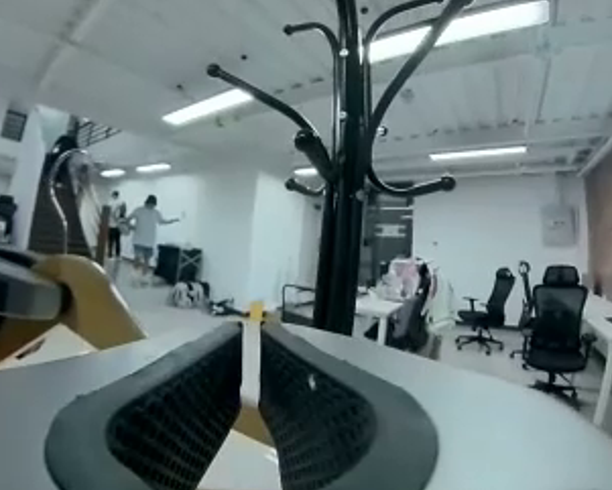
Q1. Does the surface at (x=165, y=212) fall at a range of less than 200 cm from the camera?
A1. no

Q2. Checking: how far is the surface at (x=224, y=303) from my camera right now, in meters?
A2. approximately 4.844 m

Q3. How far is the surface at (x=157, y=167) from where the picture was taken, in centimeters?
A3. approximately 480.9 cm

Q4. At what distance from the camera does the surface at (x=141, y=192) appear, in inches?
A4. approximately 208.0 in

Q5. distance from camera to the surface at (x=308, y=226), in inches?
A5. approximately 214.6 in

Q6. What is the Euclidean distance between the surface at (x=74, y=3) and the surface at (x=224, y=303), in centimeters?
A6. approximately 442.4 cm

